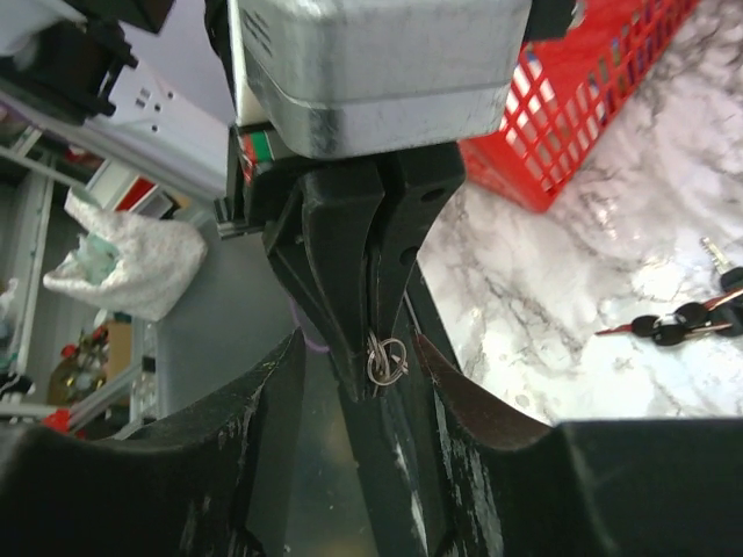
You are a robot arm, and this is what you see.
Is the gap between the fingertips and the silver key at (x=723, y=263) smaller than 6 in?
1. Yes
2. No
2
